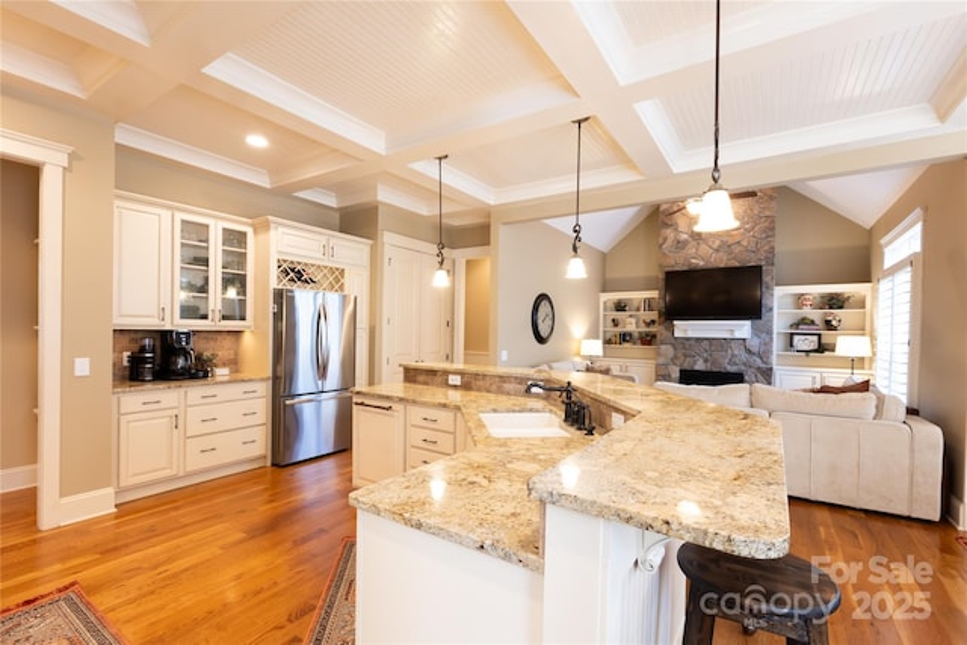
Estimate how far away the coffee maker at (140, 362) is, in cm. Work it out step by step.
Edge pixels: (143, 338), (146, 382)
True size: about 36.0 cm
Size in pixels = sqrt((146 - 143)^2 + (382 - 338)^2) = 44 px
Focal length: about 440 px
Distance = focal length * true size / size in pixels = 440 * 36.0 / 44 = 360.0 cm
